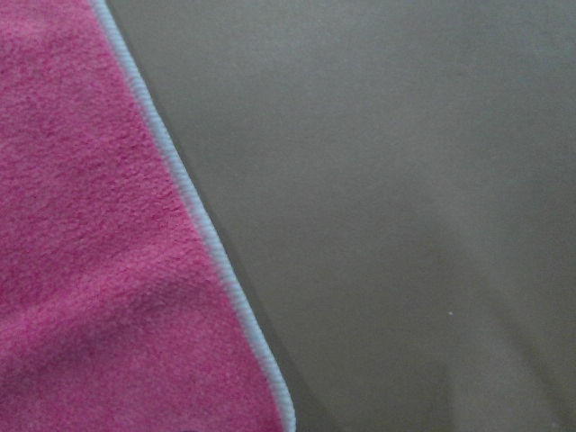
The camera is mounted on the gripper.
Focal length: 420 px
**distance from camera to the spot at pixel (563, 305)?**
About 15.8 centimeters.

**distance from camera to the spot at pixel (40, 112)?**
About 16.9 centimeters.

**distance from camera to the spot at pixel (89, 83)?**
About 16.9 centimeters.

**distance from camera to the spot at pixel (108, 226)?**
About 16.4 centimeters.

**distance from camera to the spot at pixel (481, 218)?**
About 16.2 centimeters.

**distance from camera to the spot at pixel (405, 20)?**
About 17.0 centimeters.

